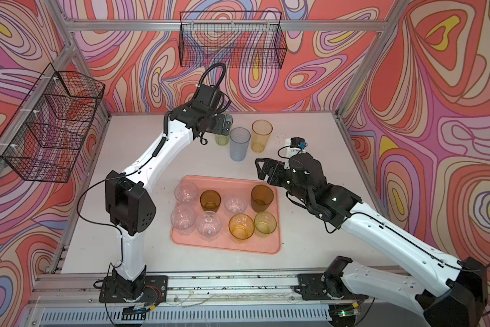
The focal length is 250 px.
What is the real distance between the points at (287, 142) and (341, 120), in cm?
73.7
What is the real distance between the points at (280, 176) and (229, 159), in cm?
40.3
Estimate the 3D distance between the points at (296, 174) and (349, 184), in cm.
55.3
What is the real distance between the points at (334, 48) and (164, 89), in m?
0.761
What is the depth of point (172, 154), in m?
0.561
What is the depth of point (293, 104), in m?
1.247
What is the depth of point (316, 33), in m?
0.968
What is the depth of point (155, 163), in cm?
51.8
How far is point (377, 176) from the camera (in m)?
1.011
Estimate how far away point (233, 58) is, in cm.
105.6
